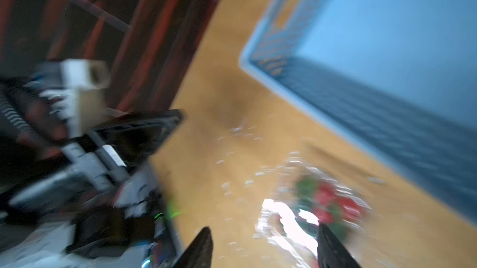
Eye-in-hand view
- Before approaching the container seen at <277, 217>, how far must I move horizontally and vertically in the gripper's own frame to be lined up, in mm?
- right by 27 mm, down by 127 mm
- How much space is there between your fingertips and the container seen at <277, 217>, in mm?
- 174 mm
